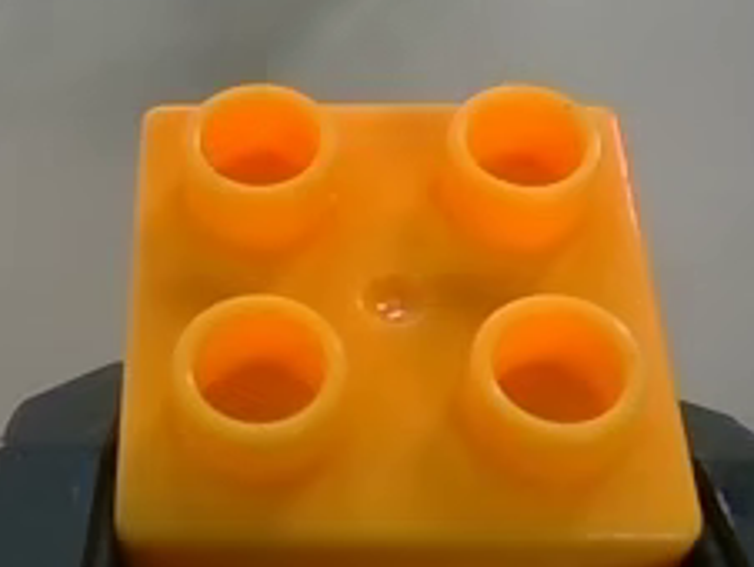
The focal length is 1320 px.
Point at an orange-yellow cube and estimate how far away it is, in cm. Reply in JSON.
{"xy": [412, 501], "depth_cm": 7.2}
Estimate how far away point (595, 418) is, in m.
0.07
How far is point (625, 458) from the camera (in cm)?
7.4
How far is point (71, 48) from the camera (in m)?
0.14
